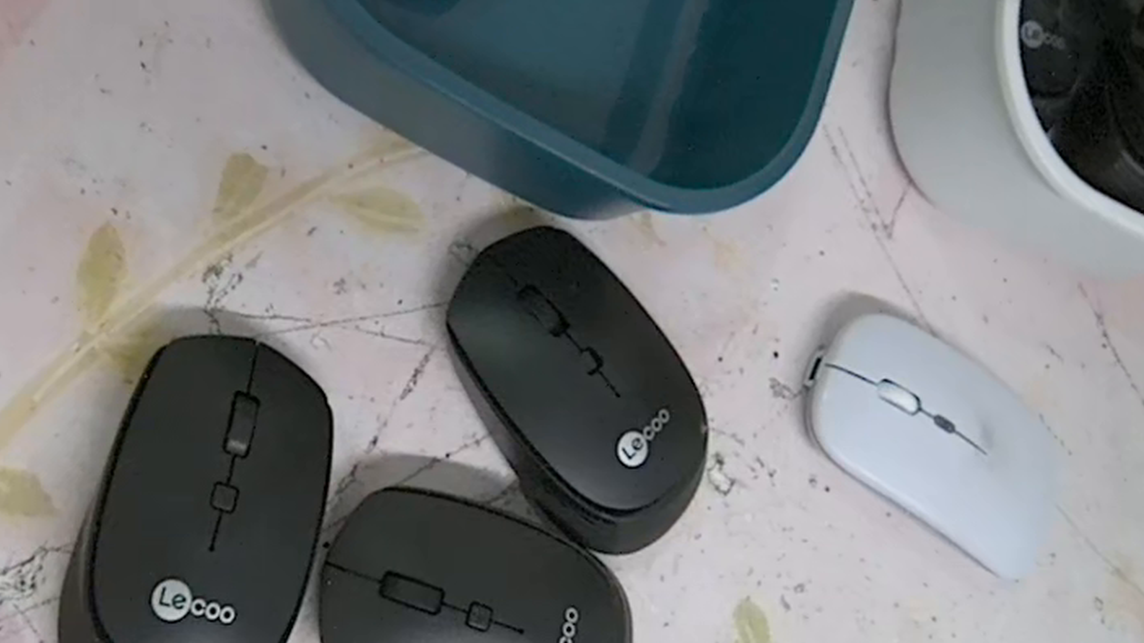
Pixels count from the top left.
In reality, the glossy white mouse near 926,425 is 0.056 meters wide.
The glossy white mouse near 926,425 sits 0.367 meters from the camera.
